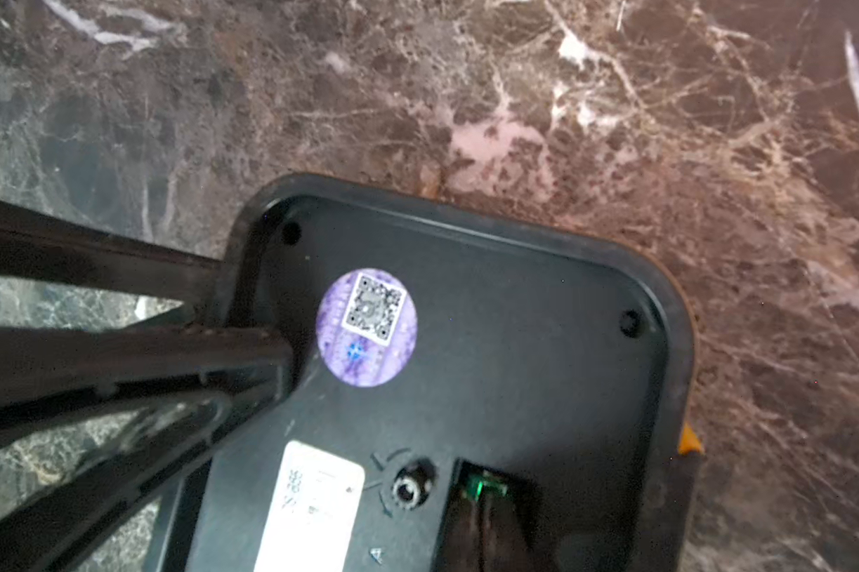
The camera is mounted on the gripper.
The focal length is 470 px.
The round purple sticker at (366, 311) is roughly 2.2 cm across.
